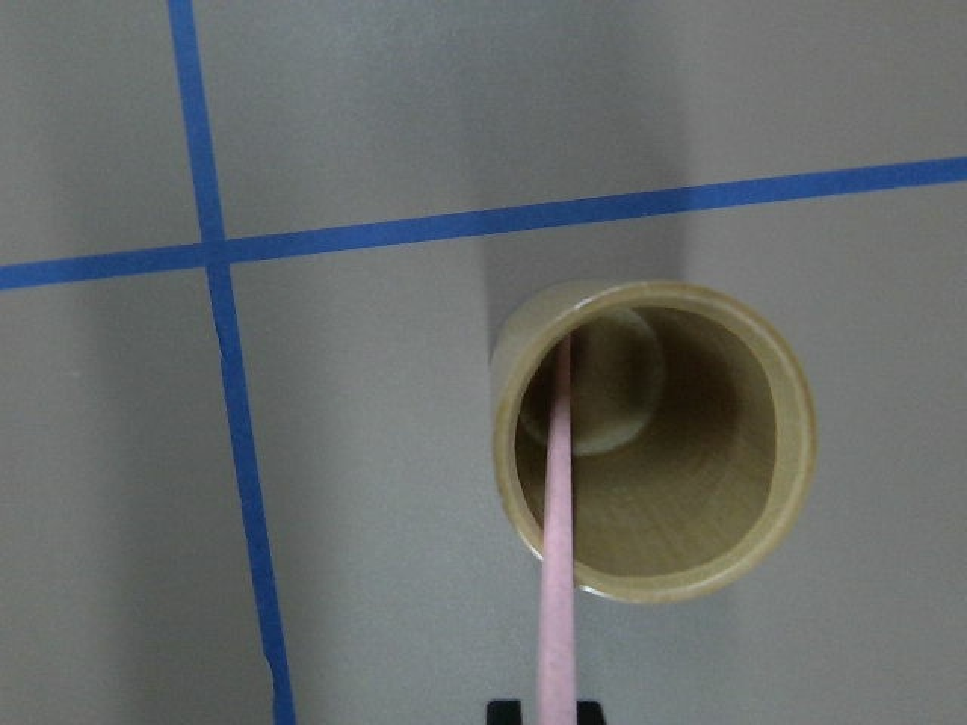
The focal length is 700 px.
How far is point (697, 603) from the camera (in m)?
0.31
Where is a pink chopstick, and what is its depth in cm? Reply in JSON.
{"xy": [555, 648], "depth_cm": 14.4}
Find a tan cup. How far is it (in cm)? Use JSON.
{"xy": [692, 422], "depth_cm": 25.1}
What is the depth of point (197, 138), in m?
0.29
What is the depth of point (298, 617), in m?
0.31
